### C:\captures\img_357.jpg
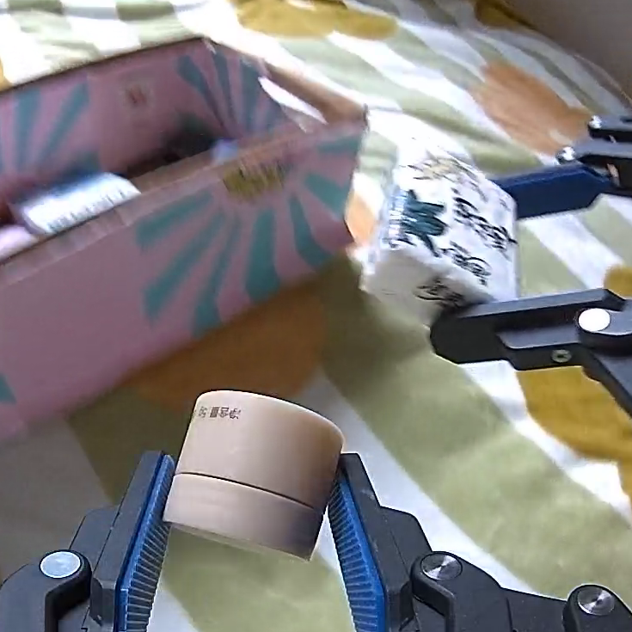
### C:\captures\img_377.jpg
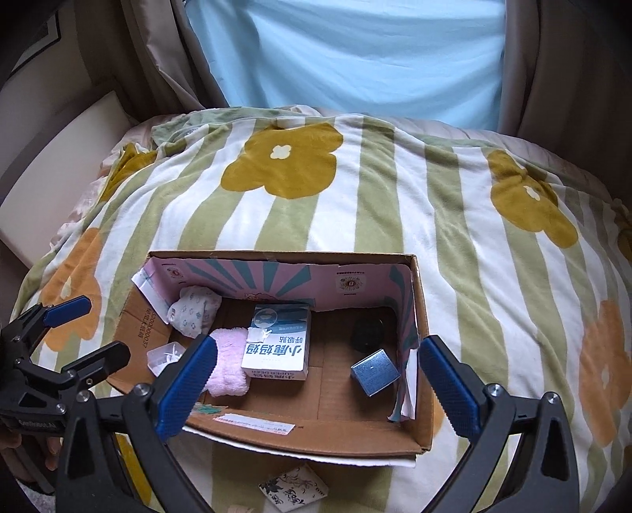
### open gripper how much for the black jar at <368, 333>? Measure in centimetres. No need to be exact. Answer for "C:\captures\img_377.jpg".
4 centimetres

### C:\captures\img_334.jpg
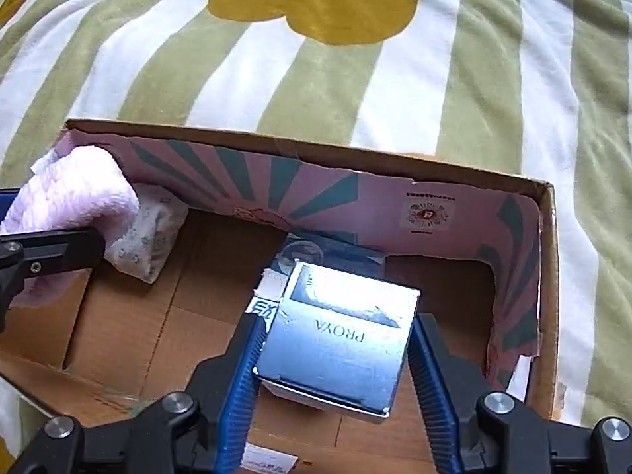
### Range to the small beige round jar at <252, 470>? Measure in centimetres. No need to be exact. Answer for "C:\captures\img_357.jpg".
10 centimetres

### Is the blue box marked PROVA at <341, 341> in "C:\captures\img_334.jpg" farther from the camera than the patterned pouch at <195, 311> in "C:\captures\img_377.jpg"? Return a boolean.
false

